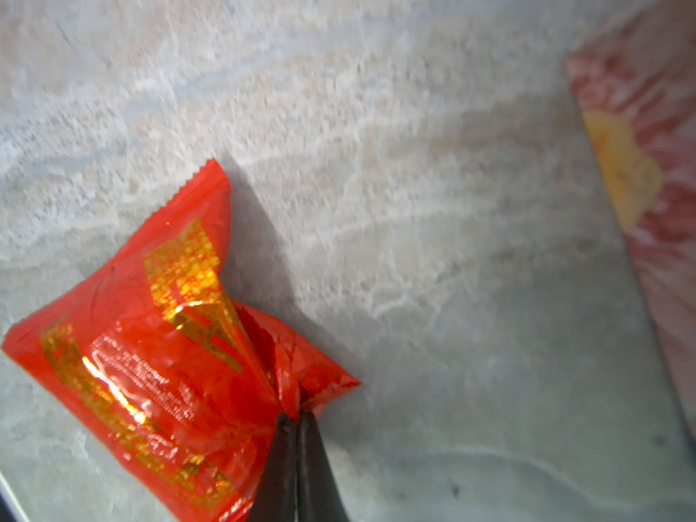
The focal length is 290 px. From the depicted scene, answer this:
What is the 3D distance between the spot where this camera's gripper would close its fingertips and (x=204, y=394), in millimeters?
31

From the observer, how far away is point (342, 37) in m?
0.085

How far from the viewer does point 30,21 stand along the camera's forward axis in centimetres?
8.8

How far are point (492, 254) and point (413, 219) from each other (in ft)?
0.076

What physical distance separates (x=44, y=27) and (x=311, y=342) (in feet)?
0.468

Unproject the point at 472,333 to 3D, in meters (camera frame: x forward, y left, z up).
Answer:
(0.093, -0.035, -0.020)

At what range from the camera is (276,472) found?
0.064 metres

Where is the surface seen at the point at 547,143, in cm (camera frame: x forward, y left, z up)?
(8.6, -5.1, 2.9)

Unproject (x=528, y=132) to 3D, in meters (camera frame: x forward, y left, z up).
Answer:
(0.086, -0.046, 0.032)

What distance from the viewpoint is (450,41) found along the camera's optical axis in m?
0.085

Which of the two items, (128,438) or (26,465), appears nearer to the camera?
(128,438)

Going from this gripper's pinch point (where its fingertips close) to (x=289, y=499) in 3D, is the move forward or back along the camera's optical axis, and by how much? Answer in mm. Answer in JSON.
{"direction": "back", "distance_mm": 34}

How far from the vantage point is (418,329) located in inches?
3.67

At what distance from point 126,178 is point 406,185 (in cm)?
9.5

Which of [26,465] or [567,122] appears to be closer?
[567,122]

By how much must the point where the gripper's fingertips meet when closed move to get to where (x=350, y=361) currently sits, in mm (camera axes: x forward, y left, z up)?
(3, -18, 20)

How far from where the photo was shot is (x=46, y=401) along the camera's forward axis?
105mm

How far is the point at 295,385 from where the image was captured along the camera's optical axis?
0.085 metres

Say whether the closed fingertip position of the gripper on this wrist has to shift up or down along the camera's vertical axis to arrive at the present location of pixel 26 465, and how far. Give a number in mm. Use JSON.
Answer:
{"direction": "down", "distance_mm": 37}

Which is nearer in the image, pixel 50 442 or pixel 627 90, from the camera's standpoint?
pixel 627 90

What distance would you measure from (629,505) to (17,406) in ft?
0.730

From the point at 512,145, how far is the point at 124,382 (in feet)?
0.408

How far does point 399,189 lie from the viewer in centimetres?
8.9

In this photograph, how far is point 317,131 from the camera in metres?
0.088

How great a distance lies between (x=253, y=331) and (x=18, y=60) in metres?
0.131
